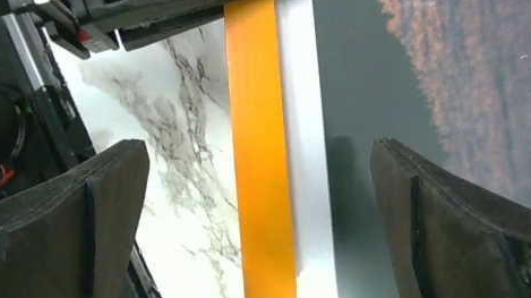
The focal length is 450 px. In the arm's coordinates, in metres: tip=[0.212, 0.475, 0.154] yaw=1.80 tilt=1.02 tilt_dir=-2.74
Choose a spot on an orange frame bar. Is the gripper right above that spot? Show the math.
Orange frame bar: at (253, 36)
Going straight down, the gripper lands at: (326, 148)
Gap right in the image ≈ -0.010 m
Gap up in the image ≈ 0.045 m
Image right, in the arm's axes = (cos(yaw), sin(yaw)) = (cos(1.80), sin(1.80)) = (-0.227, 0.974)
Image up, in the arm's axes = (-sin(yaw), cos(yaw)) = (-0.974, -0.227)
Move = gap right * image right + gap up * image up = -0.010 * (-0.227, 0.974) + 0.045 * (-0.974, -0.227) = (-0.042, -0.020) m
Goal = tip + move = (0.212, 0.475) + (-0.042, -0.020) = (0.170, 0.455) m
Distance to move = sqrt((-0.042)^2 + (-0.020)^2) = 0.047 m
Lined up (within 0.02 m)? 0.047 >= 0.02, so no
